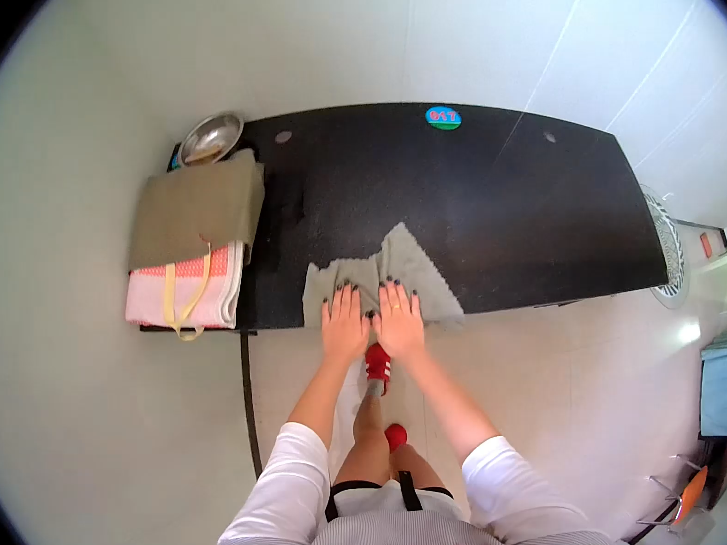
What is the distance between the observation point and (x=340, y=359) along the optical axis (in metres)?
0.456

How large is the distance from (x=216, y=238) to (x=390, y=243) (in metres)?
0.361

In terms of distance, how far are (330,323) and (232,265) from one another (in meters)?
0.234

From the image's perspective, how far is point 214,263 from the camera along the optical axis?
53.8 centimetres

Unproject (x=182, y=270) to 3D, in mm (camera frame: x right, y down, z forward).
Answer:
(-400, -9, 539)

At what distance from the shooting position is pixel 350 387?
6.960 feet

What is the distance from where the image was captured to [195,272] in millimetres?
537

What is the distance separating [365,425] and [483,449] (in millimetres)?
622

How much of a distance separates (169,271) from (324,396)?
0.449 m

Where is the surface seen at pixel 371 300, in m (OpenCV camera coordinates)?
(0.016, 0.054, 0.540)

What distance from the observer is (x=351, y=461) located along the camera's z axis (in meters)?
0.622

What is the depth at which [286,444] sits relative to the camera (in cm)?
28.3

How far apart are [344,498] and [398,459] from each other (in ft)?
0.866

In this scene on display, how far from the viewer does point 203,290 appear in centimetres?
51.7

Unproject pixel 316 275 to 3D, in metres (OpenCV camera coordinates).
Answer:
(-0.094, 0.006, 0.561)

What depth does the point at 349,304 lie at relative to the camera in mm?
542

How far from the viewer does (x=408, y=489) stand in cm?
47.9

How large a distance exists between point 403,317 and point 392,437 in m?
0.892
